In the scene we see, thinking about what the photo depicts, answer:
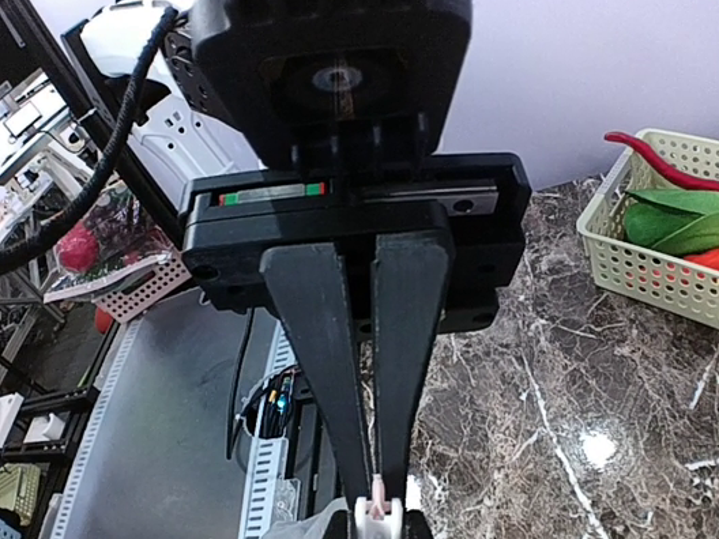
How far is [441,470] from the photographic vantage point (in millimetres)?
388

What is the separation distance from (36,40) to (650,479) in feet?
2.890

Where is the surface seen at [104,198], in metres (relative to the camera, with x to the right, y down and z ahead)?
(-0.433, -0.125, 0.708)

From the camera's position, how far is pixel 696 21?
18.16 inches

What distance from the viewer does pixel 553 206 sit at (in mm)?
574

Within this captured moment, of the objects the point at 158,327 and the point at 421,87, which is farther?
the point at 158,327

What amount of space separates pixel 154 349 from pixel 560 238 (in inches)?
25.35

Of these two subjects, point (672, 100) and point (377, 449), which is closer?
point (377, 449)

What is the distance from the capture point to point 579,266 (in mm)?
486

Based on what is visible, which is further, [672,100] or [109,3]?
[672,100]

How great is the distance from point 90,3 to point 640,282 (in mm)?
753

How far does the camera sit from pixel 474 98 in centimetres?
57.5

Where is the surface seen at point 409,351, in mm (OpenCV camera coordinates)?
(12, 19, 107)

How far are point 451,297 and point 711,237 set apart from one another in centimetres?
38.3

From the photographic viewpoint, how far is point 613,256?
1.322 ft

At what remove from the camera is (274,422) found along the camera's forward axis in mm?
509

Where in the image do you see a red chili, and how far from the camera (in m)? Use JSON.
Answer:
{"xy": [663, 168], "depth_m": 0.447}

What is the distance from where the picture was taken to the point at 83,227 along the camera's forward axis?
2.253 feet

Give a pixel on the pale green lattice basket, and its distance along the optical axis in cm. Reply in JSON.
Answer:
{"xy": [689, 300], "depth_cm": 35.6}
